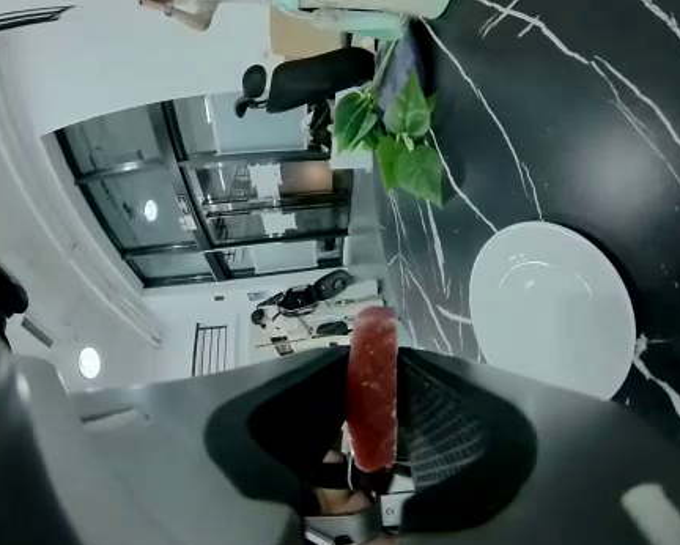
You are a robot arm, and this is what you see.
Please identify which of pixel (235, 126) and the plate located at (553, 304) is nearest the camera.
the plate located at (553, 304)
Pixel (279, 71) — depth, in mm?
970 mm
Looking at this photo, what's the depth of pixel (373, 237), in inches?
120.3 in
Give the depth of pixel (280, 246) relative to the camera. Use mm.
4650 mm
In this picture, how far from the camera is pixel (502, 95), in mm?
135 mm
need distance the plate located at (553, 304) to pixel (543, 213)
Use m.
0.069 m
